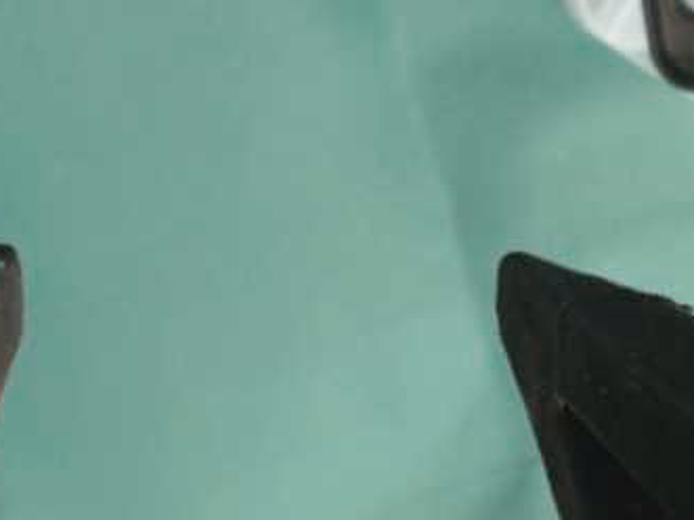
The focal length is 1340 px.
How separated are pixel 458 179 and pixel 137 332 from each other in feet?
0.36

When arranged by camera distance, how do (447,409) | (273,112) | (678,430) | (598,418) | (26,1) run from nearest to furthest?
(678,430) < (598,418) < (26,1) < (273,112) < (447,409)

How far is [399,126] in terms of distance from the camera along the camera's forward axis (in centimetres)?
41.1

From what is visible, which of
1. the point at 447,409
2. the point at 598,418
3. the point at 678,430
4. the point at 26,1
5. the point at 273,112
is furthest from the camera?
the point at 447,409

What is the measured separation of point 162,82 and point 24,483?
5.46 inches

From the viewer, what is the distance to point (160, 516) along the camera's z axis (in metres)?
0.44

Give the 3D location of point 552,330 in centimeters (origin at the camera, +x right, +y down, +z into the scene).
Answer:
(2.2, 0.8, 14.5)

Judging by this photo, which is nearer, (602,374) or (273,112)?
(602,374)

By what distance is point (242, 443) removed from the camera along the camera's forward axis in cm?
43.8

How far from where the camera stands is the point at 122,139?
1.288 ft

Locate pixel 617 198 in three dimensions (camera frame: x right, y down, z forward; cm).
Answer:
(8.7, -2.0, 43.6)

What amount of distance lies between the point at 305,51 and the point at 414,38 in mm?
33

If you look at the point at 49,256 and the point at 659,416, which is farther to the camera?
the point at 49,256

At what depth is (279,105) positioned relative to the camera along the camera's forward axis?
400 millimetres

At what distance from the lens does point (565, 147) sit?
426 millimetres

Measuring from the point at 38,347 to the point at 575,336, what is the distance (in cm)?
29.9

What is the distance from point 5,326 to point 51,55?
23.6 centimetres

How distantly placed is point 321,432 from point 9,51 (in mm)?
161

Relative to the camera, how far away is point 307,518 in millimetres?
454

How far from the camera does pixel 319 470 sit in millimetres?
448

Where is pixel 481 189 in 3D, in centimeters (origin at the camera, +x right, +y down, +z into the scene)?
(4.2, -2.2, 42.4)

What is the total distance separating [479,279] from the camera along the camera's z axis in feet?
1.43

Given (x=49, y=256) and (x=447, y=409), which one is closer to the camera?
(x=49, y=256)
